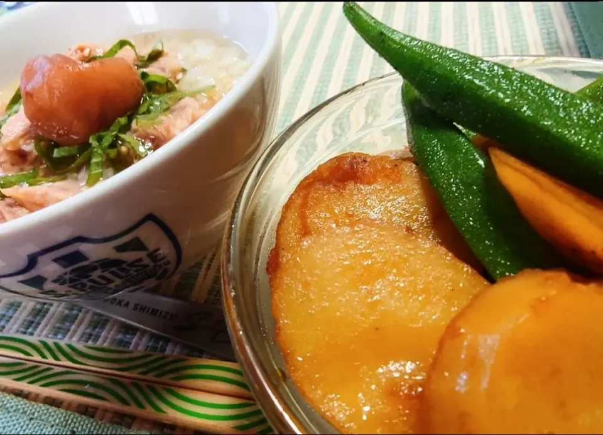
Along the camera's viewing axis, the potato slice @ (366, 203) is 223 mm out.
